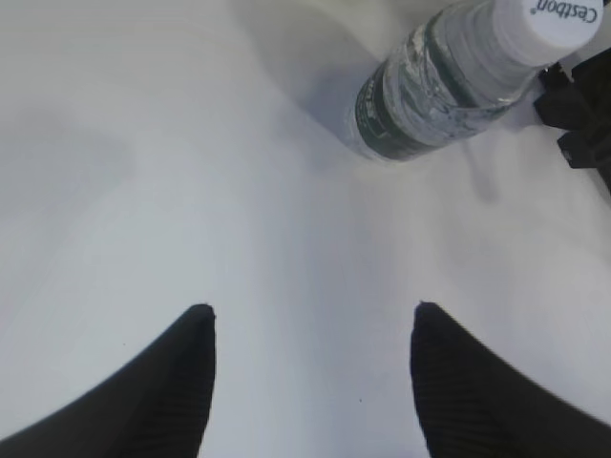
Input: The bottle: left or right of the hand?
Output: right
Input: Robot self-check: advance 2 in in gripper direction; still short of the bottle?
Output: yep
